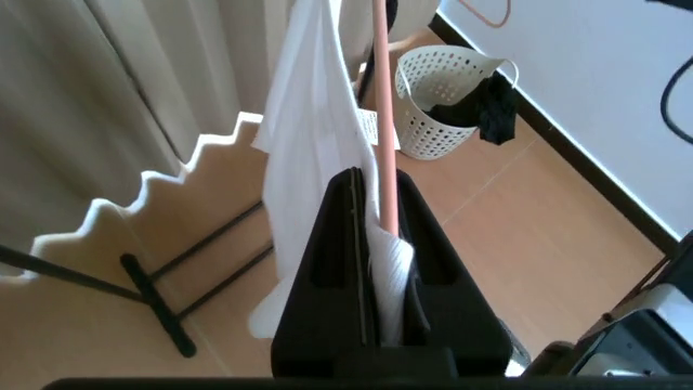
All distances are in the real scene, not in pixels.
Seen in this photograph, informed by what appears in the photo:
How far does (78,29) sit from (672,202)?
6.582 ft

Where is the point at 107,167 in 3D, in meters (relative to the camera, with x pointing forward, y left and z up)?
(1.003, 0.675, 0.081)

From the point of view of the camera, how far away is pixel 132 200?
1215 mm

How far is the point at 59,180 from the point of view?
920 millimetres

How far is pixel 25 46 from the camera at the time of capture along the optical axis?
615 millimetres

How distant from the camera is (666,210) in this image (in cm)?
144.3

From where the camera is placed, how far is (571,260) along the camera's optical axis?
1397 mm

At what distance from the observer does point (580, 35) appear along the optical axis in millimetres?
1272

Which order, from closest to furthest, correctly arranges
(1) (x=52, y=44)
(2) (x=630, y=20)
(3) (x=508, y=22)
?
(1) (x=52, y=44), (2) (x=630, y=20), (3) (x=508, y=22)

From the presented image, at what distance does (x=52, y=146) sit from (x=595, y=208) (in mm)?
1924

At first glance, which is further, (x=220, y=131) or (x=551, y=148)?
(x=551, y=148)

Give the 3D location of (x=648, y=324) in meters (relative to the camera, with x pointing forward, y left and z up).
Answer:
(0.428, -0.379, -0.160)

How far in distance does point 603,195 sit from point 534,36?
76.4 centimetres

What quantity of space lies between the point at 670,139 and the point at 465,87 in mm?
759

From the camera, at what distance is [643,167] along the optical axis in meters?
1.40

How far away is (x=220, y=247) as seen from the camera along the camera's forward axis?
1248mm

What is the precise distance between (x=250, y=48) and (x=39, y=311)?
1040 mm

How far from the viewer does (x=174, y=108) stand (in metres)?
0.99

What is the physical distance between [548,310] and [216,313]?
120.0 cm

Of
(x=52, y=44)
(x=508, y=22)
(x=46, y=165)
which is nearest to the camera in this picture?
(x=52, y=44)

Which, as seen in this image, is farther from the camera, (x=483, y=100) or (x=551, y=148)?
(x=551, y=148)

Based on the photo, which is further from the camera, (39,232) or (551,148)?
(551,148)

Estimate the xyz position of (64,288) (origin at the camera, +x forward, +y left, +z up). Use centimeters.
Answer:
(111.7, 89.2, -30.0)
